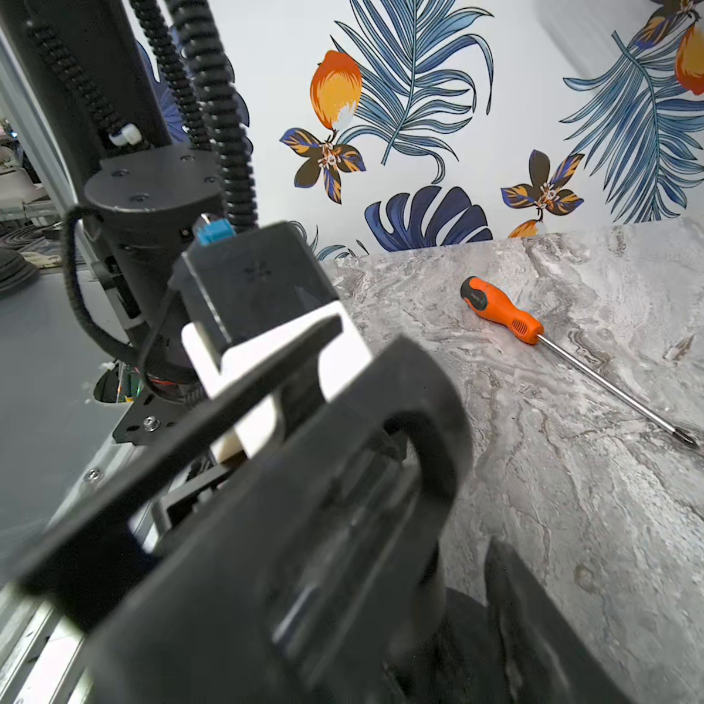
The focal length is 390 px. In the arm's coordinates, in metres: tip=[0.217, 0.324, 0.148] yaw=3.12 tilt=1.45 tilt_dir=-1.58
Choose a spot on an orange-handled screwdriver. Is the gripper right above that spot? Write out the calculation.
Orange-handled screwdriver: pixel (488, 301)
Spot straight below the gripper: below the image
Error right in the image ~ 0.085 m
Error up in the image ~ 0.326 m
Image right, in the arm's axes = (cos(yaw), sin(yaw)) = (cos(3.12), sin(3.12)) = (-1.000, 0.022)
Image up, in the arm's axes = (-sin(yaw), cos(yaw)) = (-0.022, -1.000)
Move = error right * image right + error up * image up = 0.085 * (-1.000, 0.022) + 0.326 * (-0.022, -1.000) = (-0.092, -0.324) m
Goal = tip + move = (0.217, 0.324) + (-0.092, -0.324) = (0.125, 0.000) m
Length of the move = sqrt((-0.092)**2 + (-0.324)**2) = 0.337 m
Lined up (within 0.02 m)? 0.337 >= 0.02, so no
